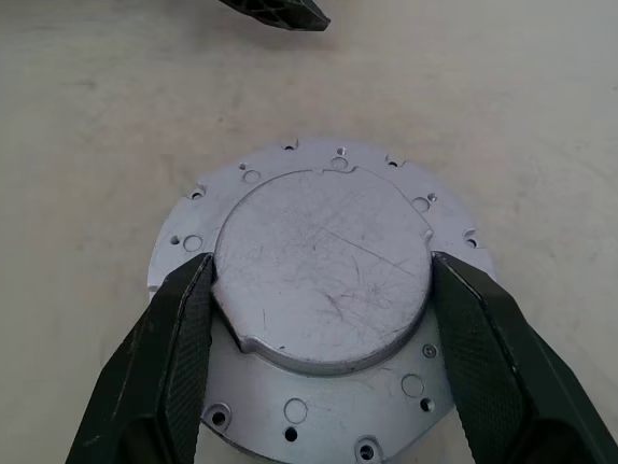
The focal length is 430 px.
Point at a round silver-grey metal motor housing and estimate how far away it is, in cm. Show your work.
Location: (322, 229)
Edge pixels: (153, 252), (438, 338)
Apparent size = √((438 − 153)² + (338 − 252)²) = 298 px
Actual size ≈ 7.2 cm
Distance = focal length × actual size / apparent size = 430 × 7.2 / 298 = 10.4 cm
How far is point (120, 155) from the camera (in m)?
0.176
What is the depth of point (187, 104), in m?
0.190
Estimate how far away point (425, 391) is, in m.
0.089
